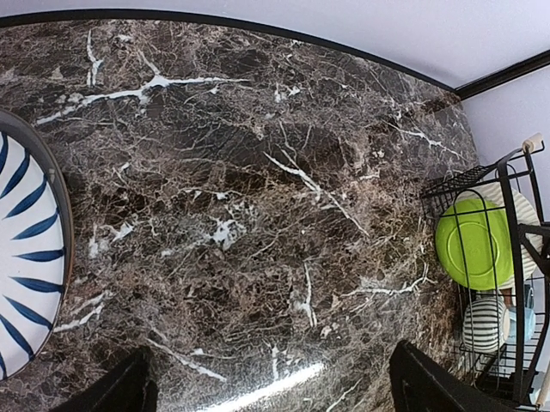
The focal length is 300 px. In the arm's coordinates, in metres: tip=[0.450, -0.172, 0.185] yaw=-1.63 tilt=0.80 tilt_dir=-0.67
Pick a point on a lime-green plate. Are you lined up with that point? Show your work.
Lime-green plate: at (473, 225)
Spot straight below the gripper: (174, 308)
Offset right in the picture ≈ 0.387 m
Offset up in the picture ≈ 0.079 m
Picture right, in the arm's axes = (cos(yaw), sin(yaw)) = (cos(-1.63), sin(-1.63)) = (-0.059, -0.998)
Picture up, in the arm's axes = (-sin(yaw), cos(yaw)) = (0.998, -0.059)
Move = offset right * picture right + offset up * picture up = 0.387 * (-0.059, -0.998) + 0.079 * (0.998, -0.059) = (0.056, -0.391) m
Goal = tip + move = (0.450, -0.172) + (0.056, -0.391) = (0.506, -0.563) m
Length of the move = sqrt(0.056^2 + (-0.391)^2) = 0.395 m
Lined up (within 0.02 m)? 0.395 >= 0.02, so no
